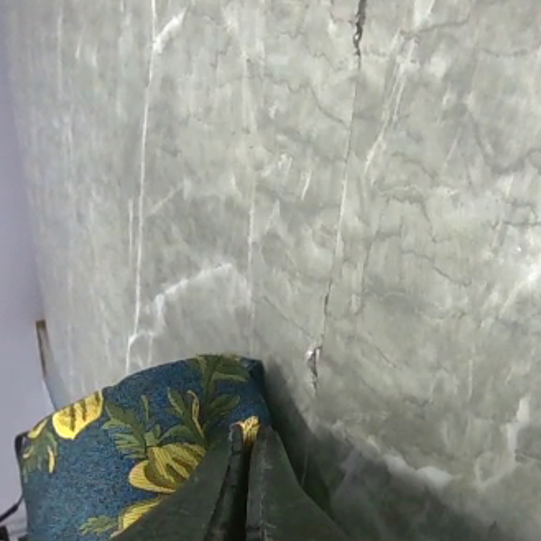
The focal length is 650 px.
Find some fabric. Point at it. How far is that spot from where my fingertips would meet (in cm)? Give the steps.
Where the fingertips would meet: at (251, 444), depth ≈ 14.9 cm
Fabric: at (114, 453), depth ≈ 15.3 cm
Forward = object depth - fingertip depth = 15.3 - 14.9 = 0.4 cm
Right of the fingertips ≈ -3.3 cm
Down from the fingertips ≈ 0.3 cm
Total distance = √(forward² + right² + down²) = √(0.4² + (-3.3)² + 0.3²) = 3.3 cm
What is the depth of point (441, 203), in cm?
9.7
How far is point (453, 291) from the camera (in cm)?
9.8
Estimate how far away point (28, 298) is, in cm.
69.1
